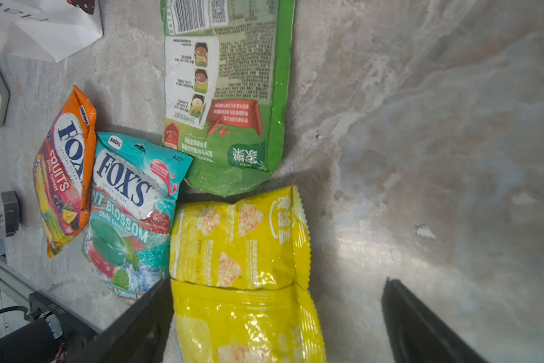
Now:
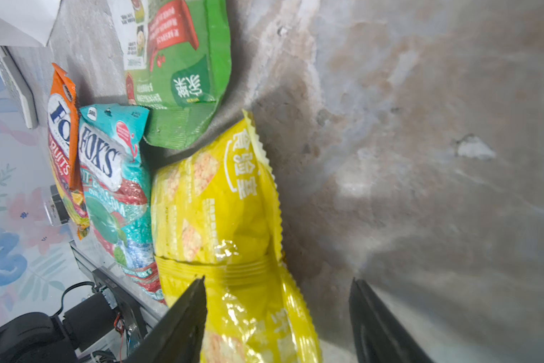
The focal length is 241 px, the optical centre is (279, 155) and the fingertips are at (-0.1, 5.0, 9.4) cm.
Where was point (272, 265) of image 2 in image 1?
[295, 292]
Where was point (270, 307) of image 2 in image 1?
[290, 324]
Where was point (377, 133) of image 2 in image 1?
[373, 213]
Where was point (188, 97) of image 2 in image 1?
[242, 162]
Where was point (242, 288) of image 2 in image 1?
[273, 309]
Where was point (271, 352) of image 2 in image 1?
[289, 357]
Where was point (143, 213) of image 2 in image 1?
[164, 241]
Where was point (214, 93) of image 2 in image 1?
[267, 165]
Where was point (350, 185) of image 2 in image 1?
[351, 241]
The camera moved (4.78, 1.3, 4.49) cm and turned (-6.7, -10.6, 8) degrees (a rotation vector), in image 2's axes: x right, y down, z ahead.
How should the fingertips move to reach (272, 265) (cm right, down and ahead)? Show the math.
Match in image 1: (295, 292)
Lens distortion: small
Without the rotation = (295, 292) rotated by (6.7, 10.6, -8) degrees = (355, 255)
Parallax in x = 355 − 272 = 83 px
Pixels from centre = 355 − 279 = 76 px
Depth = (focal length × move right − pixels from centre × move ahead) / parallax = (241 × 4.78 − 76 × 4.49) / 83 = (1151.98 − 341.24) / 83 = 810.74 / 83 = 9.8 cm
Right of the camera ≈ -0.2 cm
Down from the camera ≈ 4.2 cm
Offset = (right, down, depth) − fingertips = (-0.2, 4.2, 9.8) − (-0.1, 5.0, 9.4) = (-0.1, -0.8, 0.4) cm
Between the fingers? maybe
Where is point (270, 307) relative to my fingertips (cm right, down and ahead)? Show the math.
Match in image 1: (290, 324)
Lens distortion: small
Without the rotation = (290, 324) rotated by (6.7, 10.6, -8) degrees = (354, 284)
Parallax in x = 354 − 270 = 84 px
Pixels from centre = 354 − 279 = 75 px
Depth = (focal length × move right − pixels from centre × move ahead) / parallax = (241 × 4.78 − 75 × 4.49) / 84 = (1151.98 − 336.75) / 84 = 815.23 / 84 = 9.7 cm
Right of the camera ≈ -0.3 cm
Down from the camera ≈ 5.7 cm
Offset = (right, down, depth) − fingertips = (-0.3, 5.7, 9.7) − (-0.1, 5.0, 9.4) = (-0.2, 0.7, 0.3) cm
Between the fingers? yes
